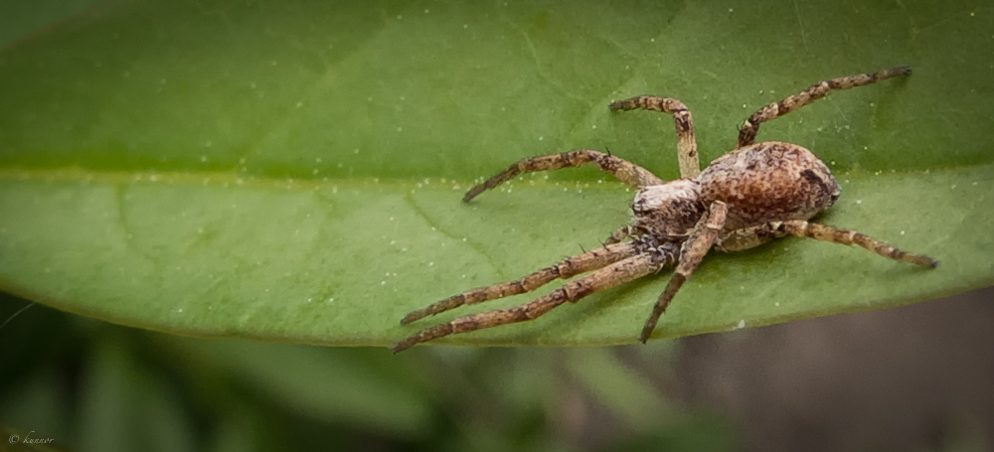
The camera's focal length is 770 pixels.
What's the range from the camera to the brown spider @ (679, 214)? Roughly is fine. Answer: The camera is 32 millimeters from the brown spider @ (679, 214).
Determine whether the point at (643, 252) is positioned at a distance of less than 10 millimeters from the camera. Answer: No
How far off is the point at (712, 77) from whoever took this picture? Roughly is fine. Answer: The camera is 28 millimeters from the point at (712, 77).
Looking at this photo, what's the depth of the point at (98, 193)? Roughly is fine. Answer: Roughly 29 millimeters.
I want to know how far the point at (105, 43) is from the camera. Roughly is fine. Answer: Somewhere near 30 millimeters.
Measure the point at (98, 193) to the brown spider @ (679, 214), straight line. Roughly is fine. Answer: It comes to 23 millimeters.
